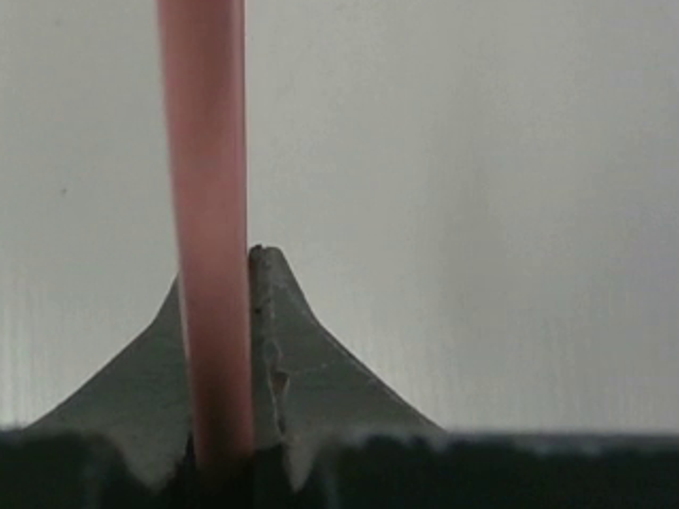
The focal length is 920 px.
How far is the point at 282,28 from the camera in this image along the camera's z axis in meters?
0.352

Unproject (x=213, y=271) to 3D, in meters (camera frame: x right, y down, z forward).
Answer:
(-0.011, 0.001, 0.077)

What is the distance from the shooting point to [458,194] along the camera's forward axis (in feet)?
1.157

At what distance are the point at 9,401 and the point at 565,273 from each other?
0.210m

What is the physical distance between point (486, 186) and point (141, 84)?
5.40 inches

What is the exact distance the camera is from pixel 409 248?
0.349m

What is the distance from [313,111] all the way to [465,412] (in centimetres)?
12.4

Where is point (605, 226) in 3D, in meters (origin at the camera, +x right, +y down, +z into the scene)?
(0.099, -0.011, 0.357)

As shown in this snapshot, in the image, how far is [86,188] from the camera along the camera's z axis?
34.0 centimetres

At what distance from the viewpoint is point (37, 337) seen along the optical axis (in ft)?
1.096

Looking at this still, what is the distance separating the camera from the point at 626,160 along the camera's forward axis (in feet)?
1.180

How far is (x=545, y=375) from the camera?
35.0 cm

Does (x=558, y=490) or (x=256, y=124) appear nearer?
(x=558, y=490)

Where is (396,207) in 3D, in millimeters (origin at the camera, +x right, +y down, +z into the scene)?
(21, -18, 350)

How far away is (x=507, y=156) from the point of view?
0.356 metres

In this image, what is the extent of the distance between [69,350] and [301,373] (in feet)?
0.853

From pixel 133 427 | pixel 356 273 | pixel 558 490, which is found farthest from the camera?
pixel 356 273

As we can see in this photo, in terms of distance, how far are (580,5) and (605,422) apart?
6.23 inches

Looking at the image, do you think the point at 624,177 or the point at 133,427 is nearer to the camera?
the point at 133,427

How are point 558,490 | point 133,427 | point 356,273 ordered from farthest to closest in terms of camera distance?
point 356,273, point 133,427, point 558,490

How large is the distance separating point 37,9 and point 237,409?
30.0cm

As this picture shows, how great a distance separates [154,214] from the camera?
0.342 metres
